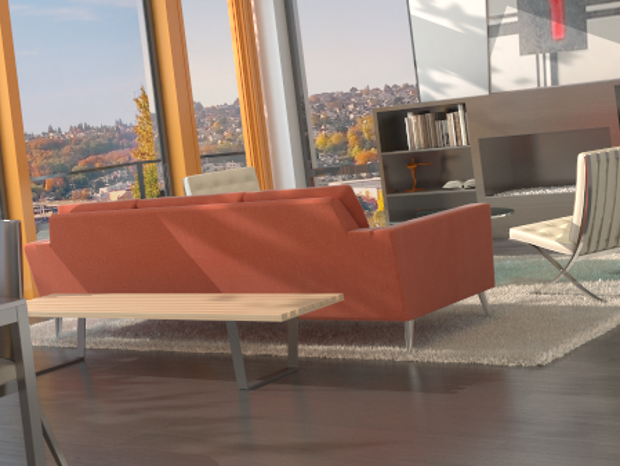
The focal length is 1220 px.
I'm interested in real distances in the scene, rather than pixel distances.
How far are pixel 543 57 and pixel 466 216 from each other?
159 inches

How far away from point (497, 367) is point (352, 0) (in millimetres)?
6456

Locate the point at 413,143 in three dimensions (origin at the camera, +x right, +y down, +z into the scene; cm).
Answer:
(88, -77, 1049)

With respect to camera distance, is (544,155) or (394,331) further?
(544,155)

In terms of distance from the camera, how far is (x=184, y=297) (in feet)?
20.7

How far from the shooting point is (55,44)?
9959mm

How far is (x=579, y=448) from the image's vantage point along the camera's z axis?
14.1 feet

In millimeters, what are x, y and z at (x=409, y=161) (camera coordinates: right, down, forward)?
(880, -644, 11008)

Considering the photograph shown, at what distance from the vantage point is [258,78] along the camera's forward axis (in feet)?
38.9

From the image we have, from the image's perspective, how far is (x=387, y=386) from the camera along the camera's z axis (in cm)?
547

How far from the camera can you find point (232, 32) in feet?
38.4

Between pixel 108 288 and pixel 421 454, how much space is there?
3.03 m

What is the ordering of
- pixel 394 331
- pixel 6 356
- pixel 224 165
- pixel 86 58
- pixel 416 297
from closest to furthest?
pixel 6 356, pixel 416 297, pixel 394 331, pixel 86 58, pixel 224 165

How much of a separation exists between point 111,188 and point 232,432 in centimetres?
576

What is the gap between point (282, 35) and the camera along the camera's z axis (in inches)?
465

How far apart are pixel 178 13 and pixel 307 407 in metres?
6.40

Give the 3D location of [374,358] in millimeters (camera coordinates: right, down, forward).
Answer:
(308, 602, 6060)

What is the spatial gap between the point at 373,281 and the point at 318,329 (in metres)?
0.89

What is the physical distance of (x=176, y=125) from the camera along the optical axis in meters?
10.9

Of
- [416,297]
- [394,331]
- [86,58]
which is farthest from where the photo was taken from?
[86,58]

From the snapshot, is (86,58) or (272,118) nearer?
(86,58)

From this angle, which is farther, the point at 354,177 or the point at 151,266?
the point at 354,177

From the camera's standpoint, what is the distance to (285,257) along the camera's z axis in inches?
244
